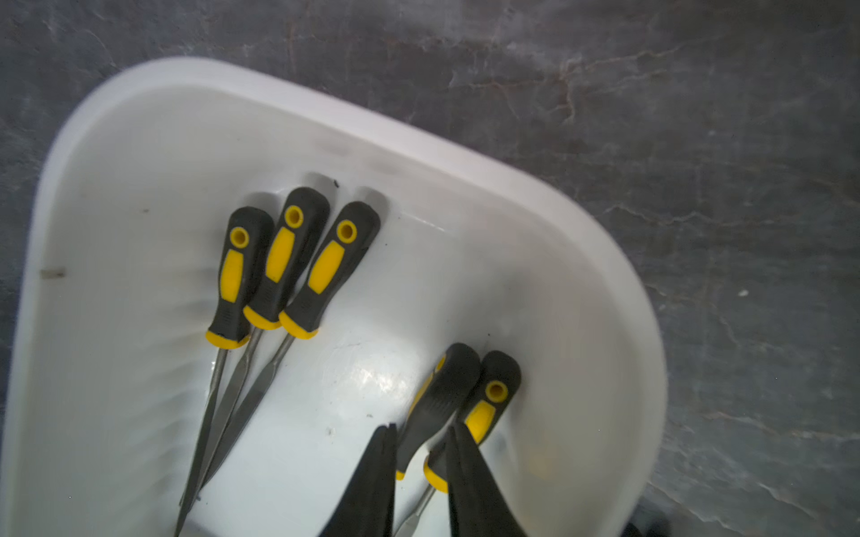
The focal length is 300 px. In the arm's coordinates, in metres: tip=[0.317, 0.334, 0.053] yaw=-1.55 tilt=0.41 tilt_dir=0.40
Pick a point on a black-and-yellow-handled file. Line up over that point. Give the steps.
Black-and-yellow-handled file: at (443, 392)
Where the gripper would land: (432, 399)
Gap right in the image ≈ 0.004 m
Gap up in the image ≈ 0.003 m
Image right, in the arm's axes = (cos(yaw), sin(yaw)) = (cos(-1.55), sin(-1.55)) = (0.021, -1.000)
Image up, in the arm's axes = (-sin(yaw), cos(yaw)) = (1.000, 0.021)
Move = gap right × image right + gap up × image up = 0.004 × (0.021, -1.000) + 0.003 × (1.000, 0.021) = (0.003, -0.004) m
Target = tip + move = (0.317, 0.334) + (0.003, -0.004) = (0.320, 0.330) m
Length of the move = √(0.003² + (-0.004)²) = 0.005 m
Lined up already (within 0.02 m)? 0.005 < 0.02, so yes
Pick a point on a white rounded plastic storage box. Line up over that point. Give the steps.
White rounded plastic storage box: at (491, 267)
Where the gripper would land: (432, 399)
Gap right in the image ≈ 0.022 m
Gap up in the image ≈ 0.048 m
Image right, in the arm's axes = (cos(yaw), sin(yaw)) = (cos(-1.55), sin(-1.55)) = (0.021, -1.000)
Image up, in the arm's axes = (-sin(yaw), cos(yaw)) = (1.000, 0.021)
Move = gap right × image right + gap up × image up = 0.022 × (0.021, -1.000) + 0.048 × (1.000, 0.021) = (0.048, -0.021) m
Target = tip + move = (0.317, 0.334) + (0.048, -0.021) = (0.365, 0.313) m
Length of the move = √(0.048² + (-0.021)²) = 0.052 m
Lined up already (within 0.02 m)? 0.052 ≥ 0.02, so no
